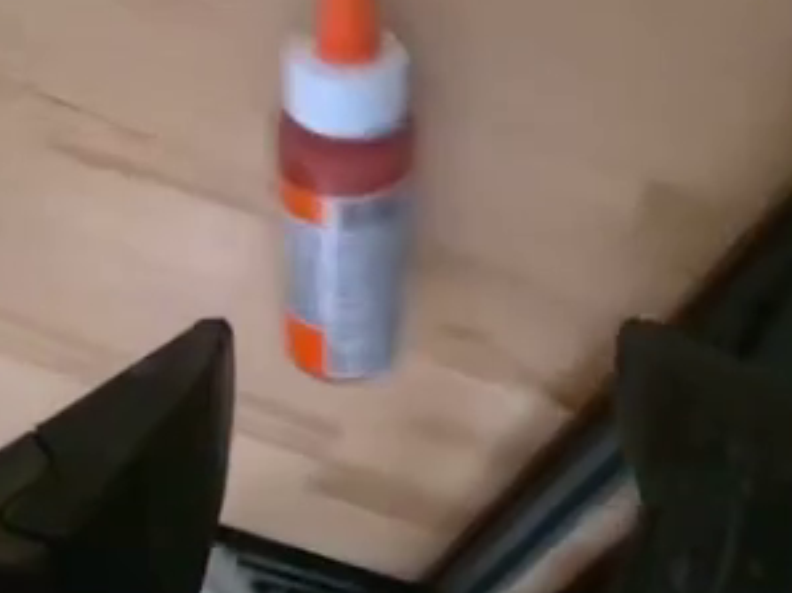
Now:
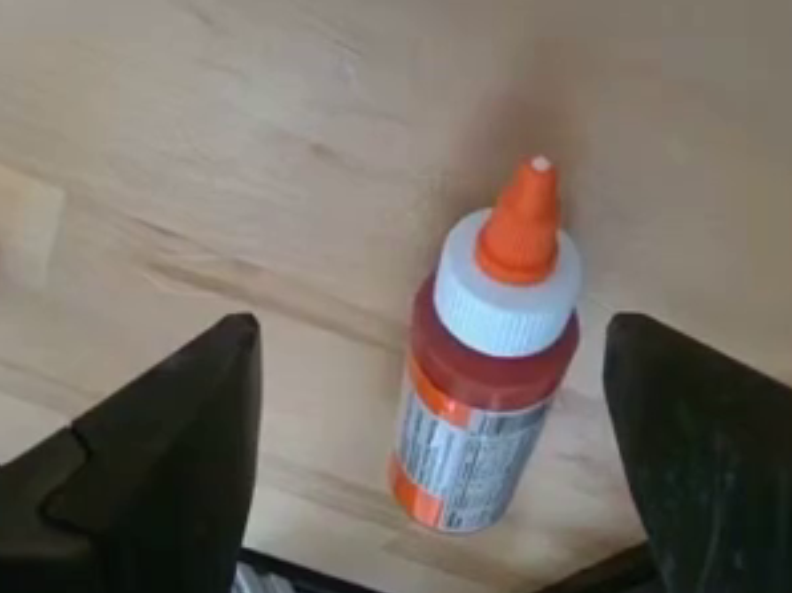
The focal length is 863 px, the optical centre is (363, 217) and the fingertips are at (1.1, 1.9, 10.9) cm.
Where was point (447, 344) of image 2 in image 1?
[302, 140]
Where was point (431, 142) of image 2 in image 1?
out of view
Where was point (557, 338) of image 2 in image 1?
[399, 128]
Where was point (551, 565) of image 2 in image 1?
[472, 485]
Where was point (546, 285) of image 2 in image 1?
[378, 64]
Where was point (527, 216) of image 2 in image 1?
out of view
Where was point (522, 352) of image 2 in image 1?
[368, 133]
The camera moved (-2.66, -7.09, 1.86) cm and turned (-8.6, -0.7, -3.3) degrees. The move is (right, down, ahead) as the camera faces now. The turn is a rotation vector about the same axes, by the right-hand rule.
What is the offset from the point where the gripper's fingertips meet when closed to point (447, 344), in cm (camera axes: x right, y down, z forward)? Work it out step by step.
Same point in image 1: (302, 140)
Lens distortion: small
Corrected for the turn = (302, 140) rotated by (8.6, 0.7, 3.3) degrees = (320, 4)
Disparity in y = 4 - 344 = -340 px
Pixels from centre = 4 - 217 = -213 px
Depth = (focal length × move down - pixels from centre × move ahead) / disparity = (863 × (-7.09) - (-213) × 1.86) / (-340) = (-6118.67 - (-396.18)) / (-340) = -5722.49 / (-340) = 16.8 cm
Right of the camera = (x - centre x) × depth / focal length = (447 - 363) × 16.8 / 863 = 1.6 cm
Down from the camera = (y - centre y) × depth / focal length = (344 - 217) × 16.8 / 863 = 2.5 cm
From the fingertips = (right, down, depth) - fingertips = (1.6, 2.5, 16.8) - (1.1, 1.9, 10.9) = (0.5, 0.6, 5.9) cm
Between the fingers? no
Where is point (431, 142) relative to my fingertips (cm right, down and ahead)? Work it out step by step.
Same point in image 1: out of view, so can't triangulate
Depth ≈ 16.5 cm
Right of the camera = (x - centre x) × depth / focal length = (431 - 363) × 16.5 / 863 = 1.3 cm
Down from the camera = (y - centre y) × depth / focal length = (142 - 217) × 16.5 / 863 = -1.4 cm
From the fingertips = (right, down, depth) - fingertips = (1.3, -1.4, 16.5) - (1.1, 1.9, 10.9) = (0.2, -3.3, 5.6) cm
Between the fingers? no
